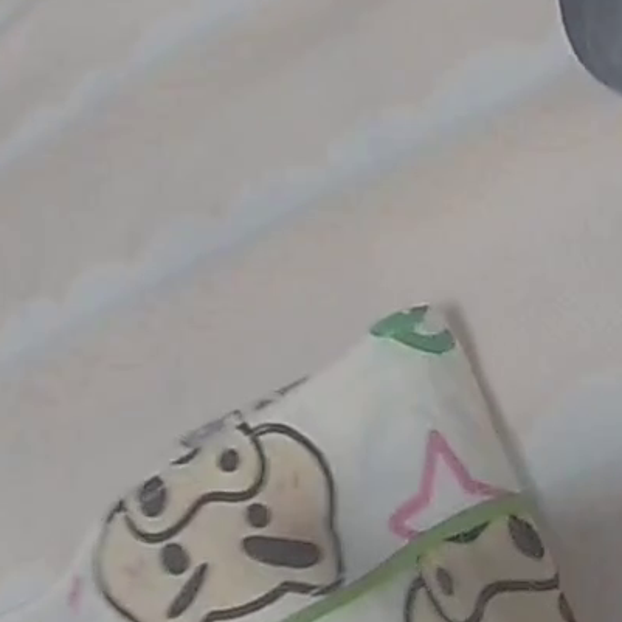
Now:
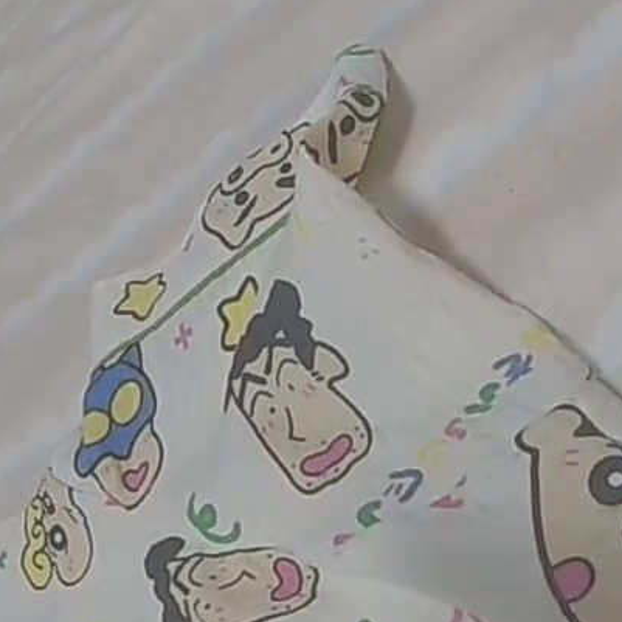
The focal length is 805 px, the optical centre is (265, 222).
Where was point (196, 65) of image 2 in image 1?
[78, 127]
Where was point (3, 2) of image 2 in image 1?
out of view
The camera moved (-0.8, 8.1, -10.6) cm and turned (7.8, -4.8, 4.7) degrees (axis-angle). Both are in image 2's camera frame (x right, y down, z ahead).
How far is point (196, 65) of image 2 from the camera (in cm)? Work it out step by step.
Match in image 1: (78, 127)
Lens distortion: small
Without the rotation = (78, 127) rotated by (-7.8, 4.8, -4.7) degrees = (146, 250)
Parallax in y = 250 - 65 = 185 px
Pixels from centre = 250 - 222 = 28 px
Depth = (focal length · move down - pixels from centre · move ahead) / parallax = (805 · 8.1 - 28 · (-10.6)) / 185 = (6520.5 - (-296.8)) / 185 = 6817.3 / 185 = 36.9 cm
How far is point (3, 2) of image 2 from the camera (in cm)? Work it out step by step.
Match in image 1: out of view, so can't triangulate
Depth ≈ 68.6 cm
